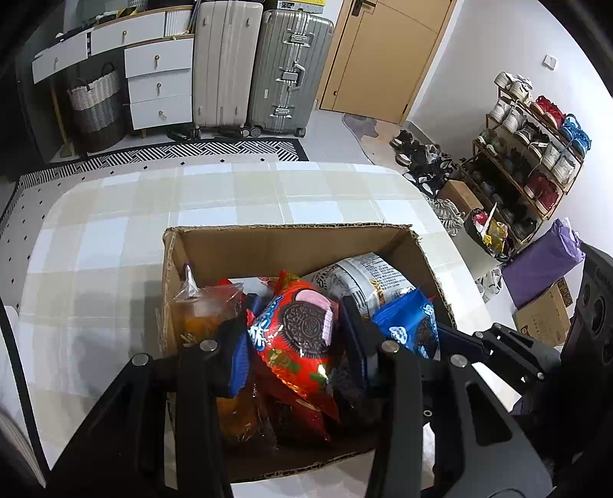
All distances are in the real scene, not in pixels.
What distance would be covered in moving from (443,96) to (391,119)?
722mm

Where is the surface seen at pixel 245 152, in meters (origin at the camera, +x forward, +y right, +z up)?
(1.274, -0.319, 0.526)

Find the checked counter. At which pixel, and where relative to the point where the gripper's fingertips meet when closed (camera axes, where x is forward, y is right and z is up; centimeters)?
[114,229], offset (11.5, -25.1, 5.2)

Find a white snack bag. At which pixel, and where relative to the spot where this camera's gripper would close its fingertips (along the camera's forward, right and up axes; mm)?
(364,276), offset (28, 45, 11)

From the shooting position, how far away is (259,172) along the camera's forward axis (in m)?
0.37

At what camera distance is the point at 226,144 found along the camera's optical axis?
50.52 inches

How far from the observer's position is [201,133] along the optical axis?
1.29 metres

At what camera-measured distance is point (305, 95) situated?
117.6cm

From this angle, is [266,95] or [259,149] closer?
[266,95]

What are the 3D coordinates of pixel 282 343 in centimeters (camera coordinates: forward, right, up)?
(10.1, -0.9, -4.6)

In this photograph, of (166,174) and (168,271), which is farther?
(166,174)

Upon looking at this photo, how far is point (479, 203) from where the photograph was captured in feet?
4.27

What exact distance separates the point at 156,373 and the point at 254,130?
4.853 feet

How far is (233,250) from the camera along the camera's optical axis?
18.0 cm

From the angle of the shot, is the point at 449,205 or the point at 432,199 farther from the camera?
the point at 432,199

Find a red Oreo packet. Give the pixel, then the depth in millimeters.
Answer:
(302, 326), 107 millimeters

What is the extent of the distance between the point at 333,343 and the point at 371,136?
218.9 cm

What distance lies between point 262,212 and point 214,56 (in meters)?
1.09

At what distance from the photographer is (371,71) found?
1.83 metres

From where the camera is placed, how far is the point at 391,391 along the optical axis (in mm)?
55

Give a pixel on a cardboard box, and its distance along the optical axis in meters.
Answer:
(267, 245), 0.182 meters
